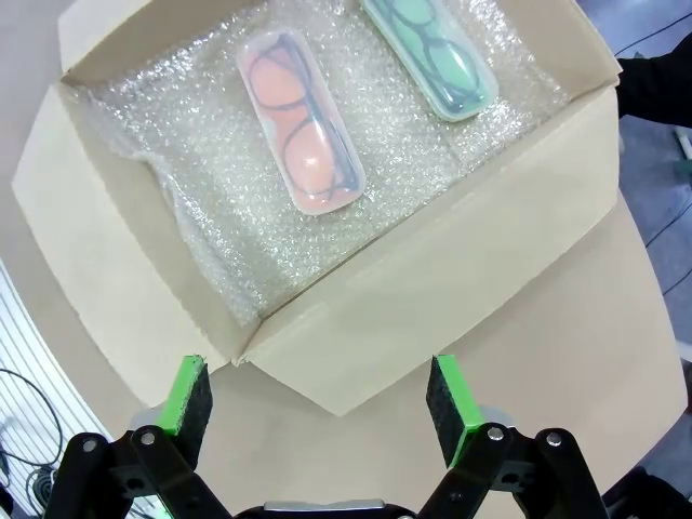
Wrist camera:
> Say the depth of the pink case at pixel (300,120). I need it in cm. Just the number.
31.2
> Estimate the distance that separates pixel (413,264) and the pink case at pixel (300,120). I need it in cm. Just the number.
16.1
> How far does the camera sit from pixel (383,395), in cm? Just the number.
35.0
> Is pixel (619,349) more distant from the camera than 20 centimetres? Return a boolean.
True
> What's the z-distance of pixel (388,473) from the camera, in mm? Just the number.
360
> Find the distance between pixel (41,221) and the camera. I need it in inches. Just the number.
9.9
